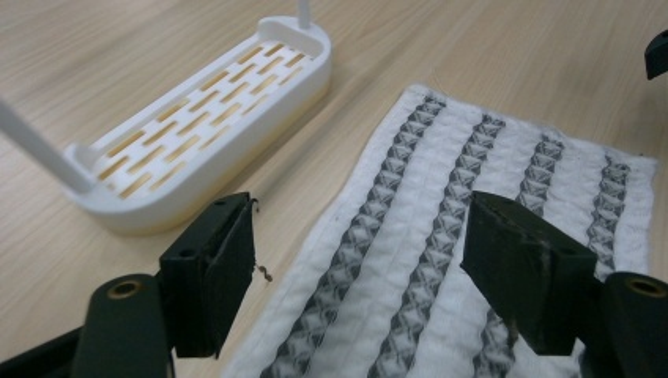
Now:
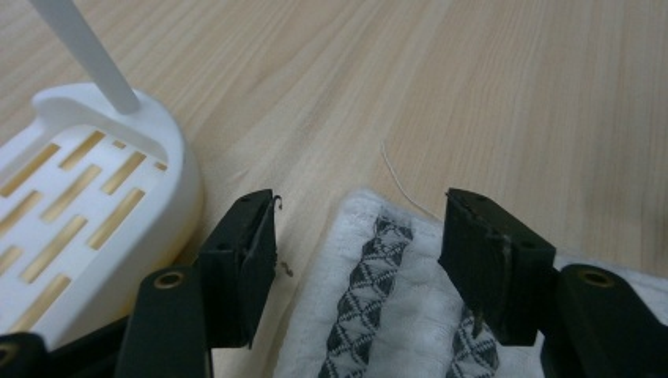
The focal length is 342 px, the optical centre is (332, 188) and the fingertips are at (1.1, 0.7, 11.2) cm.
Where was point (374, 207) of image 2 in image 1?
[425, 91]
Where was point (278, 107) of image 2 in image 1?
[373, 47]
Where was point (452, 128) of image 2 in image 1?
[479, 65]
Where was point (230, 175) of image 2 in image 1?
[344, 75]
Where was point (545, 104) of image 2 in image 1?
[544, 60]
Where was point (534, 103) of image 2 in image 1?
[537, 59]
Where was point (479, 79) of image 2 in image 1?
[501, 44]
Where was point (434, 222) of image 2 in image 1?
[459, 103]
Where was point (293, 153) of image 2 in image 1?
[381, 68]
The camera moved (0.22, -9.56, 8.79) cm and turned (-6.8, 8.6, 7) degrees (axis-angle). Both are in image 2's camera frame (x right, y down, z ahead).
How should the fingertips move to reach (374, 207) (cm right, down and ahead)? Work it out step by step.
Match in image 1: (425, 91)
Lens distortion: small
Without the rotation = (425, 91) rotated by (6.8, -8.6, -7) degrees = (359, 41)
Disparity in y = 41 - 207 = -166 px
Pixels from centre = 41 - 188 = -147 px
Depth = (focal length × move down - pixels from centre × move ahead) / disparity = (342 × (-9.56) - (-147) × 8.79) / (-166) = (-3269.52 - (-1292.13)) / (-166) = -1977.39 / (-166) = 11.9 cm
Right of the camera = (x - centre x) × depth / focal length = (374 - 332) × 11.9 / 342 = 1.5 cm
Down from the camera = (y - centre y) × depth / focal length = (207 - 188) × 11.9 / 342 = 0.7 cm
From the fingertips = (right, down, depth) - fingertips = (1.5, 0.7, 11.9) - (1.1, 0.7, 11.2) = (0.4, 0.0, 0.7) cm
Between the fingers? maybe
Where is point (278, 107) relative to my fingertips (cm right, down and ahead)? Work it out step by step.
Match in image 1: (373, 47)
Lens distortion: small
Without the rotation = (373, 47) rotated by (6.8, -8.6, -7) degrees = (301, -4)
Disparity in y = -4 - 107 = -111 px
Pixels from centre = -4 - 188 = -192 px
Depth = (focal length × move down - pixels from centre × move ahead) / disparity = (342 × (-9.56) - (-192) × 8.79) / (-111) = (-3269.52 - (-1687.68)) / (-111) = -1581.84 / (-111) = 14.3 cm
Right of the camera = (x - centre x) × depth / focal length = (278 - 332) × 14.3 / 342 = -2.3 cm
Down from the camera = (y - centre y) × depth / focal length = (107 - 188) × 14.3 / 342 = -3.4 cm
From the fingertips = (right, down, depth) - fingertips = (-2.3, -3.4, 14.3) - (1.1, 0.7, 11.2) = (-3.4, -4.1, 3.1) cm
Between the fingers? no
